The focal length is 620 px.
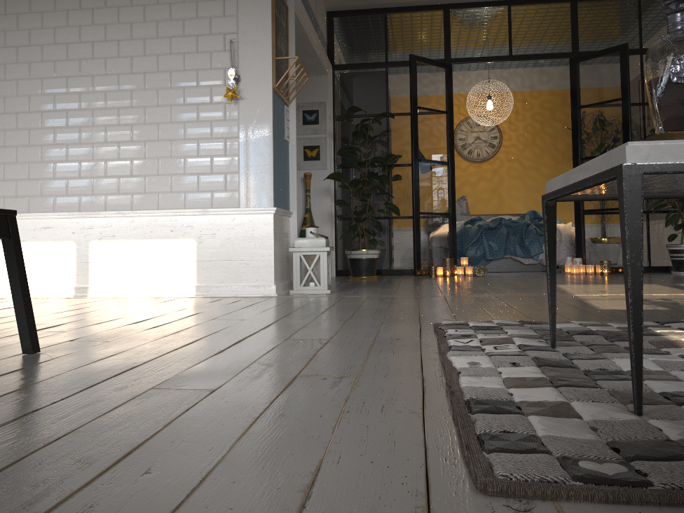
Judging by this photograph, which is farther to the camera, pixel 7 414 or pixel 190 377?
pixel 190 377

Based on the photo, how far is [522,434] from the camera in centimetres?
102

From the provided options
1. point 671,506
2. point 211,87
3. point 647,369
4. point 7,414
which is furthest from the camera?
point 211,87

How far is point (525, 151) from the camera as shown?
364 inches

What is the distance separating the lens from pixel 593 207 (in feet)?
21.2

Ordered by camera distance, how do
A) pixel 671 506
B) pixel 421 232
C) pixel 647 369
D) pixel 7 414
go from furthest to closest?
pixel 421 232 → pixel 647 369 → pixel 7 414 → pixel 671 506

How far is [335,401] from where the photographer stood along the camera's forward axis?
1.32 m

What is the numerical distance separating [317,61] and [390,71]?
0.99m

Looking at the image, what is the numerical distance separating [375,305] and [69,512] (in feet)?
8.89

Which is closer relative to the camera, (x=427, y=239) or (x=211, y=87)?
(x=211, y=87)

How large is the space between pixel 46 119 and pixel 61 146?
22 centimetres

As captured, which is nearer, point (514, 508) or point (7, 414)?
point (514, 508)

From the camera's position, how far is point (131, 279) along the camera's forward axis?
4289 millimetres

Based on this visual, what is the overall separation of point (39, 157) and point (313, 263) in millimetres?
2076

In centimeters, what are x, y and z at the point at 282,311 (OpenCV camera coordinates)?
(-31, 28, 318)

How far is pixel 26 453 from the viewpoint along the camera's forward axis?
102 cm

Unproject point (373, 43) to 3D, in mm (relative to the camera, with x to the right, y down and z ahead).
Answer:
(351, -2389, 6840)

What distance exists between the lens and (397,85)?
682 centimetres

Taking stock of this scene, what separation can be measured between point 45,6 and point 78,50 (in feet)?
1.37

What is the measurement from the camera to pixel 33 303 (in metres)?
3.88

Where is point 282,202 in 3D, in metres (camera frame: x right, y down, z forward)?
(-0.43, -0.39, 4.47)

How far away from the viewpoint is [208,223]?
422cm

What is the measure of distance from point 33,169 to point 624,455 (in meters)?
4.38
